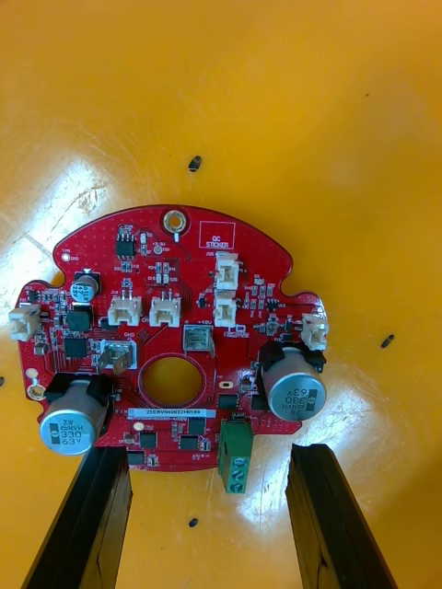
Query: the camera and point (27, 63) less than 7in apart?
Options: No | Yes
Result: Yes
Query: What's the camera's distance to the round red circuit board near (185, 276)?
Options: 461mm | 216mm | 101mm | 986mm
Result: 101mm
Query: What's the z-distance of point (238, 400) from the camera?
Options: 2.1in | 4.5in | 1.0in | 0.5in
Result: 4.5in
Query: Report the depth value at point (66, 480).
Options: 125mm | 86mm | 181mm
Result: 125mm
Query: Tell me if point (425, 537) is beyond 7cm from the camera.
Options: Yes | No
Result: Yes
